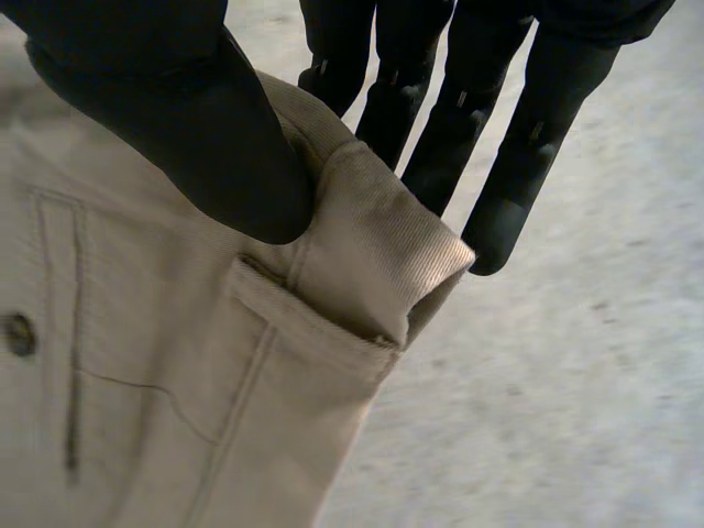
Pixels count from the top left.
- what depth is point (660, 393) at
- 0.570 metres or so.
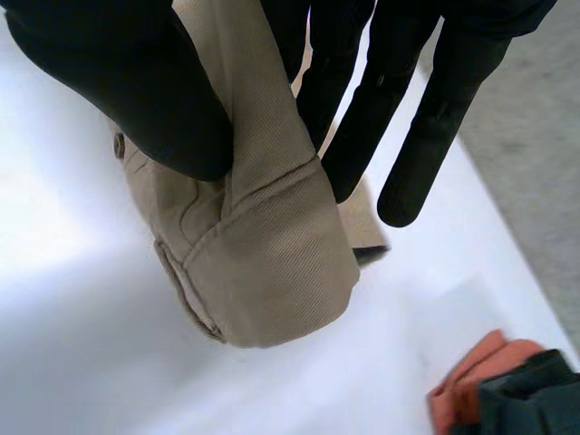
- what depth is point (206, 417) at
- 0.255 metres or so.
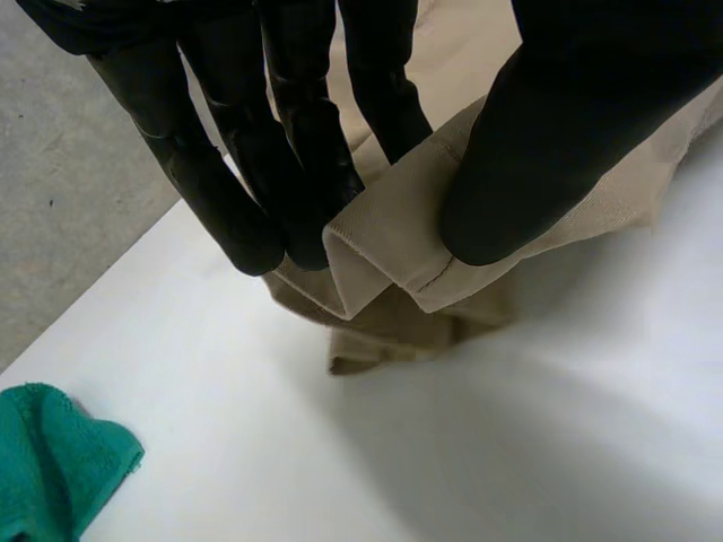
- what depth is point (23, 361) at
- 0.512 metres or so.
